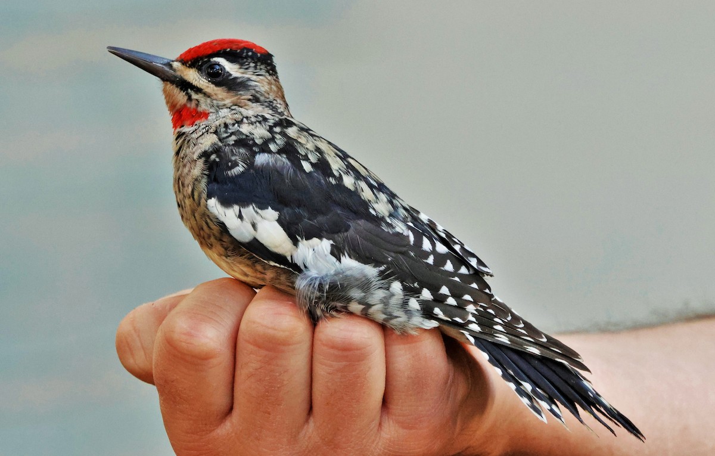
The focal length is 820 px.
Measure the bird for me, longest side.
Roughly 7.9 in
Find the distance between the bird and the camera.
Roughly 9.7 in
